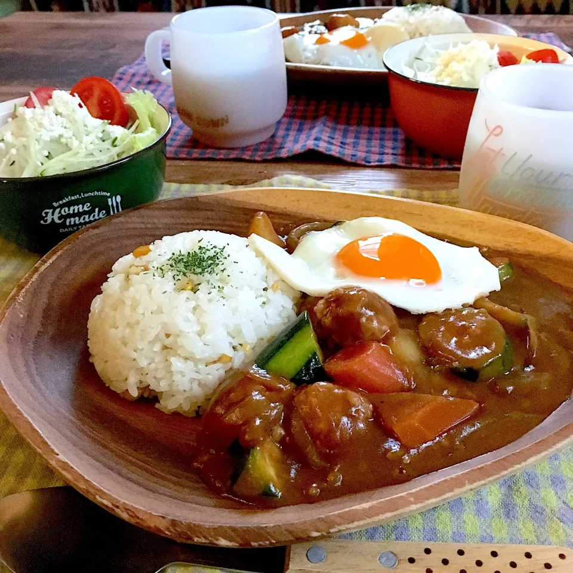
Question: depth check: the second white glass mug at (224, 73) vs the rice ball on tray at (184, 317), which is farther
Use a full sentence.
Answer: Between the second white glass mug at (224, 73) and the rice ball on tray at (184, 317), the greater distance from the camera belongs to the second white glass mug.

Question: What distance is the wooden oval plate at (366, 74) from the camera at? Use a full sentence.
Answer: The wooden oval plate at (366, 74) has a depth from the camera of 58 centimeters.

Question: From the viewpoint of this shot, is the fried egg at (385, 265) under 24 centimeters away?
Answer: no

Question: What's the depth of the spot at (89, 215) in this frame? Use a full sentence.
Answer: From where the picture was taken, the spot at (89, 215) is about 44 centimeters away.

